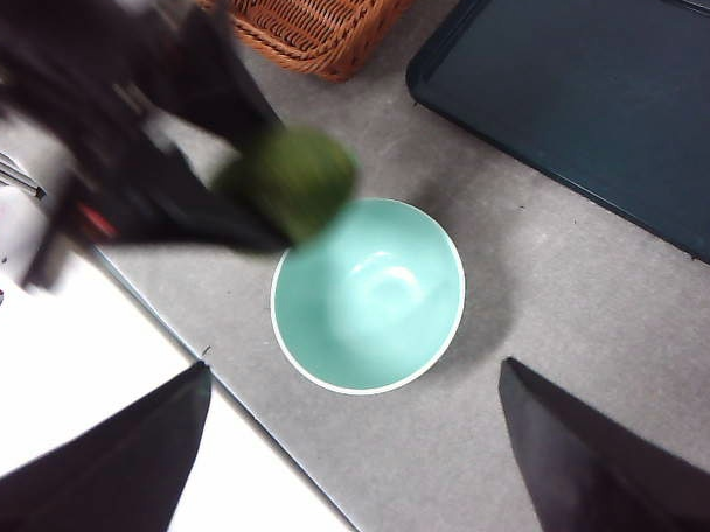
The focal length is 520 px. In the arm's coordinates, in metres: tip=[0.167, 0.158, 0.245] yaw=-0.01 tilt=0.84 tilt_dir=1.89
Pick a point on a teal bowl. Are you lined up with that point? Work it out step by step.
Teal bowl: pixel (367, 299)
Going straight down, the gripper lands at: (480, 441)
Offset right in the picture: about -0.068 m
Offset up in the picture: about 0.093 m
Picture right, in the arm's axes = (cos(yaw), sin(yaw)) = (cos(-0.01), sin(-0.01)) = (1.000, -0.010)
Picture up, in the arm's axes = (-sin(yaw), cos(yaw)) = (0.010, 1.000)
Move = offset right * picture right + offset up * picture up = -0.068 * (1.000, -0.010) + 0.093 * (0.010, 1.000) = (-0.067, 0.094) m
Goal = tip + move = (0.167, 0.158) + (-0.067, 0.094) = (0.100, 0.252) m
Distance to move = sqrt((-0.067)^2 + 0.094^2) = 0.115 m
Lined up (within 0.02 m)? 0.115 >= 0.02, so no
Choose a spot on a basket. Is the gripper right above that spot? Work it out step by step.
Basket: pixel (318, 23)
Going straight down, the gripper lands at: (480, 441)
Offset right in the picture: about -0.103 m
Offset up in the picture: about 0.339 m
Picture right, in the arm's axes = (cos(yaw), sin(yaw)) = (cos(-0.01), sin(-0.01)) = (1.000, -0.010)
Picture up, in the arm's axes = (-sin(yaw), cos(yaw)) = (0.010, 1.000)
Move = offset right * picture right + offset up * picture up = -0.103 * (1.000, -0.010) + 0.339 * (0.010, 1.000) = (-0.100, 0.340) m
Goal = tip + move = (0.167, 0.158) + (-0.100, 0.340) = (0.067, 0.498) m
Distance to move = sqrt((-0.100)^2 + 0.340^2) = 0.354 m
Lined up (within 0.02 m)? 0.354 >= 0.02, so no
